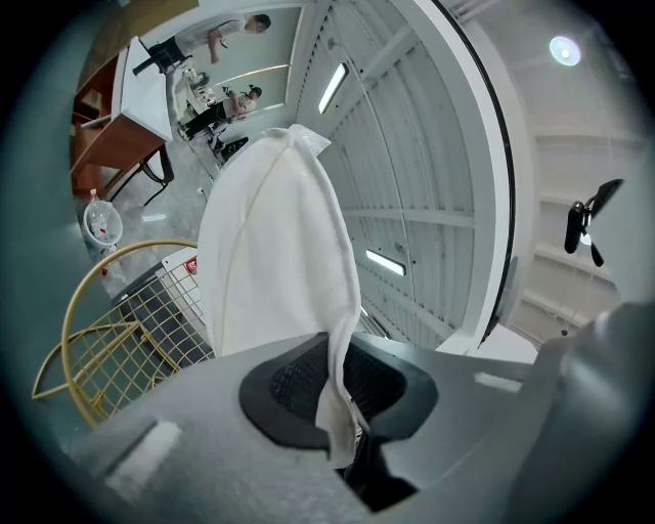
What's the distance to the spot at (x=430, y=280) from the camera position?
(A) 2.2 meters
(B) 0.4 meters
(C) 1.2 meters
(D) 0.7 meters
A
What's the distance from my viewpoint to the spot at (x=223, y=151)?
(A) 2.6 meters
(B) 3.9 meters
B
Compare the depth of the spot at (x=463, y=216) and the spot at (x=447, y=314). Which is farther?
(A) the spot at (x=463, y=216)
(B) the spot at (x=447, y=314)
B
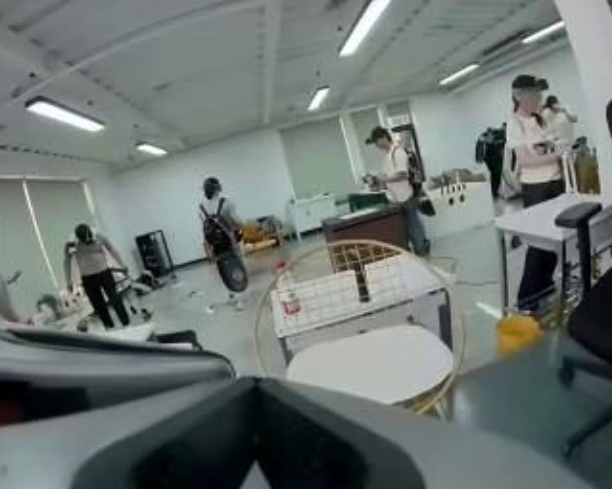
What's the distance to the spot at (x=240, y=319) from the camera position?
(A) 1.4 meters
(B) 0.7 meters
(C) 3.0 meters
C
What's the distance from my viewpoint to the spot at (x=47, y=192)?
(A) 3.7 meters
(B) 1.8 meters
A
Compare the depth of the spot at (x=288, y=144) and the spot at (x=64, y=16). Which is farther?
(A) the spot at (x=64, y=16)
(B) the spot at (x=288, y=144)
B
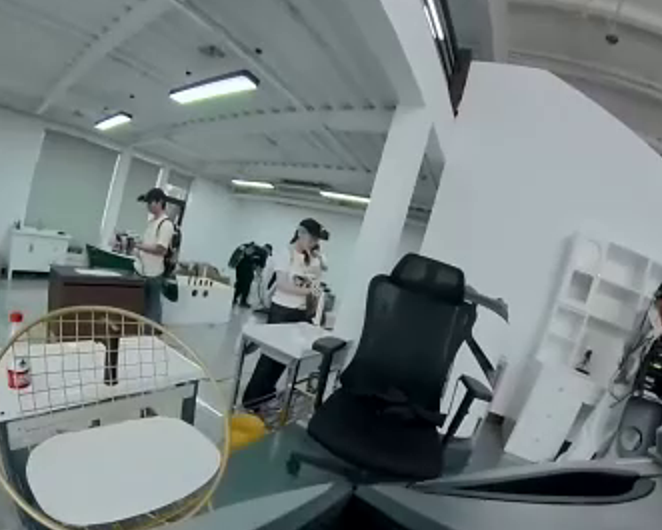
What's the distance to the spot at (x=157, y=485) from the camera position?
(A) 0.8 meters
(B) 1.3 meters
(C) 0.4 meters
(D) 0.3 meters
C
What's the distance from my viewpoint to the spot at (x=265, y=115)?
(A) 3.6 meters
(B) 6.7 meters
A
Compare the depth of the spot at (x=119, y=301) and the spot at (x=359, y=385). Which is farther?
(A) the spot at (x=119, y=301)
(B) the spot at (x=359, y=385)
A
